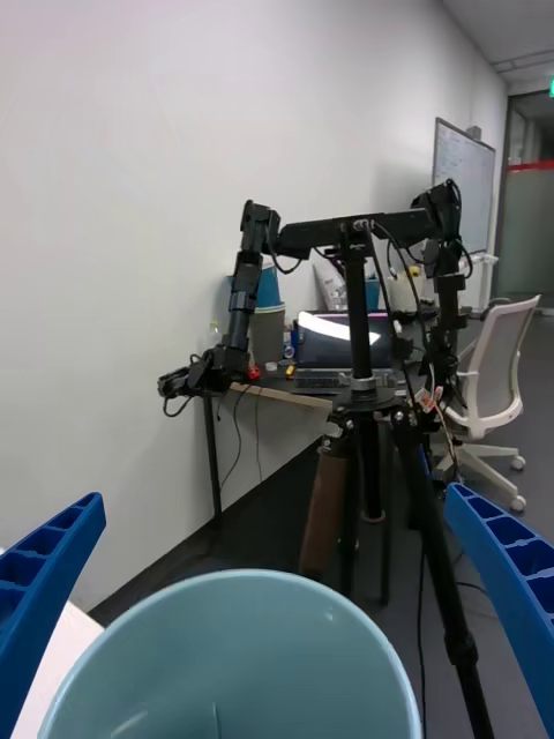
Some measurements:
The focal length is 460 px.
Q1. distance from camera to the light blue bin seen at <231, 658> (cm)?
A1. Approximately 26.9 cm

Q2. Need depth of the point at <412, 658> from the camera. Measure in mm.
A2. Approximately 1390 mm

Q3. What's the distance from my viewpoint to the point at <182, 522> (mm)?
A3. Approximately 1832 mm

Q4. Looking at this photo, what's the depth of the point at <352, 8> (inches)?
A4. Approximately 92.8 in

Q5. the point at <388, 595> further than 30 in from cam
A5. Yes

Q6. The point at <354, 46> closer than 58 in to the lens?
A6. No

